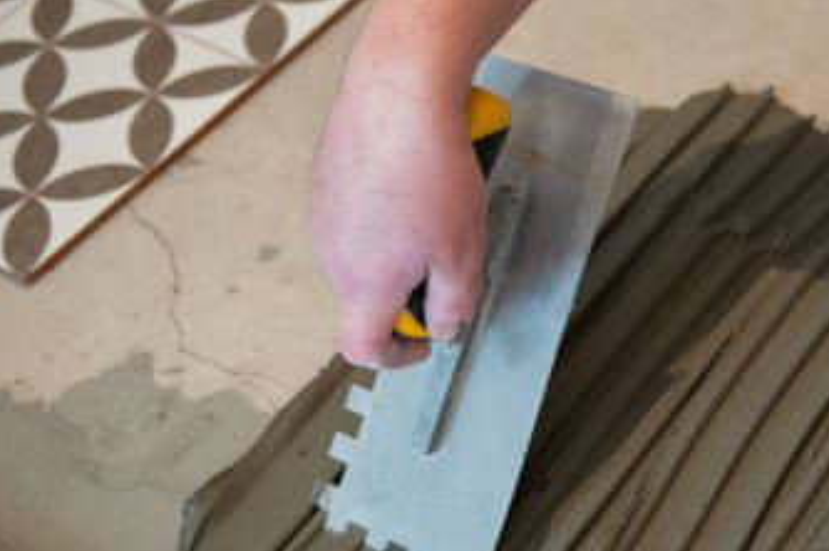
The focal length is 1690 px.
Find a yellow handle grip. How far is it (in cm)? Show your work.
Location: (487, 152)
Endpoints: (405, 338), (497, 98)
Size in pixels = sqrt((497 - 405)**2 + (338 - 98)**2) = 257 px
Real size ~ 12.5 cm
Depth = focal length * real size / size in pixels = 1690 * 12.5 / 257 = 82.2 cm
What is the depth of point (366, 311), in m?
0.80
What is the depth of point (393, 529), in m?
0.90
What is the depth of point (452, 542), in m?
0.89
